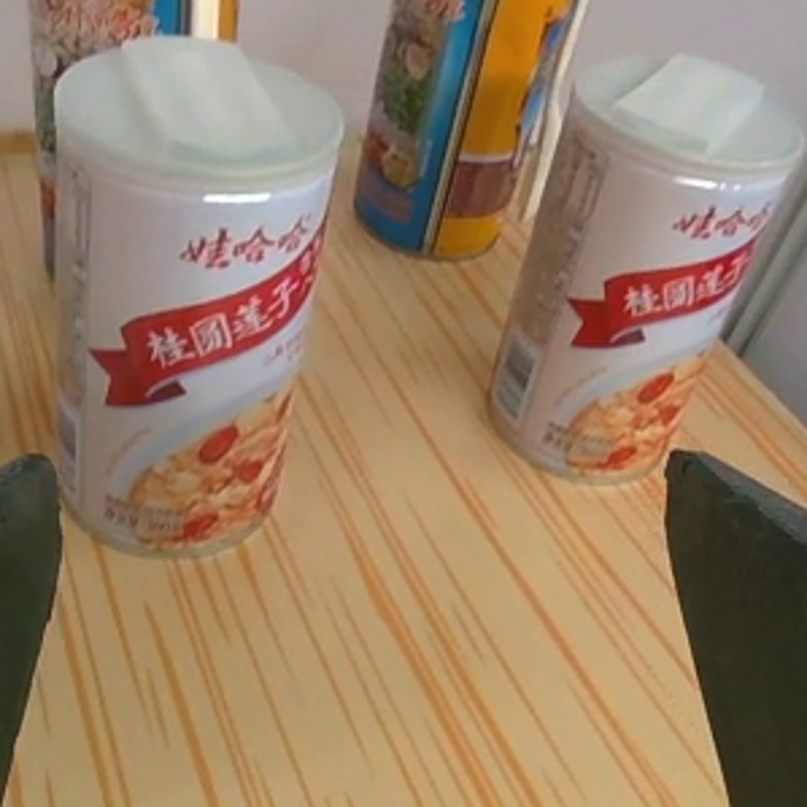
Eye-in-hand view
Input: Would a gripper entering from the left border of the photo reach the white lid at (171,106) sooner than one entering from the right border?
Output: yes
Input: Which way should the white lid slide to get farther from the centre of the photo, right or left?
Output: left
